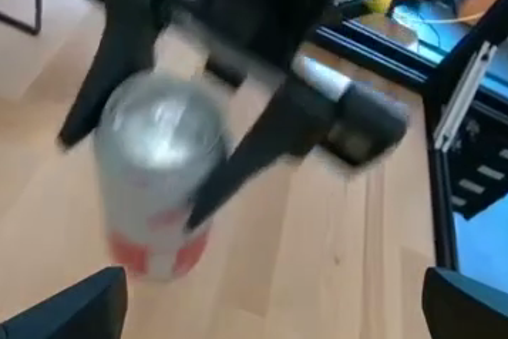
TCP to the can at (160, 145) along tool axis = 11.6 centimeters
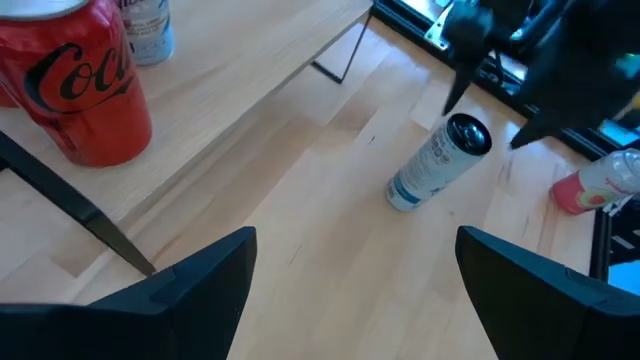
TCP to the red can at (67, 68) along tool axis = 6.8 centimeters
